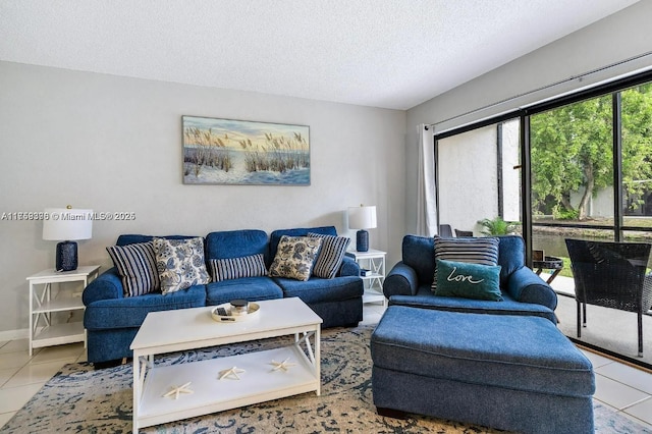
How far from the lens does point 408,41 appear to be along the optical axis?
268 centimetres

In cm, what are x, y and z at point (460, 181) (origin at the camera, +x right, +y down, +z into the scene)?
(163, -43, 399)

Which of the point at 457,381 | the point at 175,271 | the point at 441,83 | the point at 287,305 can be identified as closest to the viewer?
the point at 457,381

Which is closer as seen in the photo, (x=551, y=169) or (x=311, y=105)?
(x=551, y=169)

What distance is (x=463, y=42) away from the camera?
2705mm

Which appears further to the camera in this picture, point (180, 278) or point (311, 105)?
point (311, 105)

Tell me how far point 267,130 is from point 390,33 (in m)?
1.76

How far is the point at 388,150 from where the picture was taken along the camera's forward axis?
4.50 meters

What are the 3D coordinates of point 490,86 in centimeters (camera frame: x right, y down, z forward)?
(167, -133, 334)

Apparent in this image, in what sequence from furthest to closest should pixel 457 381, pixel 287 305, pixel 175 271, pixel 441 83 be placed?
pixel 441 83, pixel 175 271, pixel 287 305, pixel 457 381

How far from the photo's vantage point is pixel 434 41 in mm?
2684

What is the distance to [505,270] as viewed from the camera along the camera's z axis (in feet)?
8.95

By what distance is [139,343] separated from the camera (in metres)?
1.65

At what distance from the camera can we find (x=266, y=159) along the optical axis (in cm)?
378

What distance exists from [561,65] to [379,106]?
2.10 metres

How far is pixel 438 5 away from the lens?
2.23 metres

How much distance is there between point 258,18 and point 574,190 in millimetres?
2849

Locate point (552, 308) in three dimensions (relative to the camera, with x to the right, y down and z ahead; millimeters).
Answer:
(1572, 632, 2283)

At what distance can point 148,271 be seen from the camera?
2.77 meters

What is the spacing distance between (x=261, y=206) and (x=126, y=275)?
1547mm

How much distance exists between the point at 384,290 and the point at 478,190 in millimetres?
1888

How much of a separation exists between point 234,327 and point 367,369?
1016 millimetres

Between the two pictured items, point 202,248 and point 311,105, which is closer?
point 202,248
